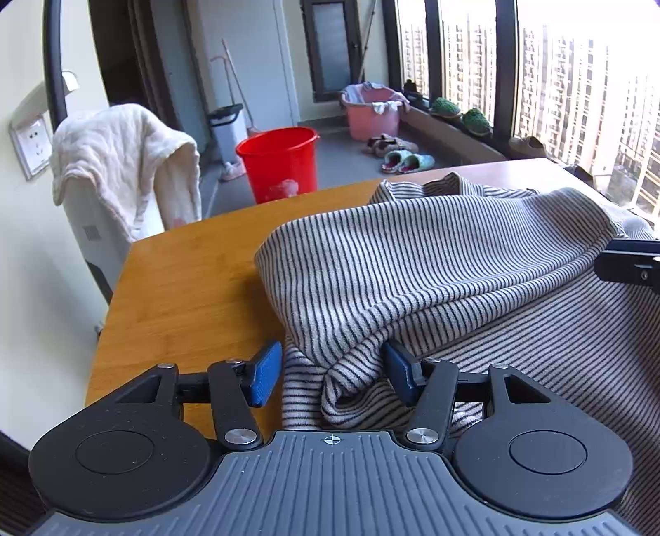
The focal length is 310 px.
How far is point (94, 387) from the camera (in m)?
0.165
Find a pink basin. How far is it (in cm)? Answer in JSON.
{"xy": [373, 111], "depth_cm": 173.9}
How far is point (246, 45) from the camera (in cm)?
176.1
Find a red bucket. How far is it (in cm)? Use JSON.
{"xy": [278, 163], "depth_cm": 109.0}
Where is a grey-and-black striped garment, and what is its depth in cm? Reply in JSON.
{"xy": [433, 264], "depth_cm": 17.9}
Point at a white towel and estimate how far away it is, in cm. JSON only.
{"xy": [119, 165], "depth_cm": 27.6}
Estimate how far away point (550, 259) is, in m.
0.183
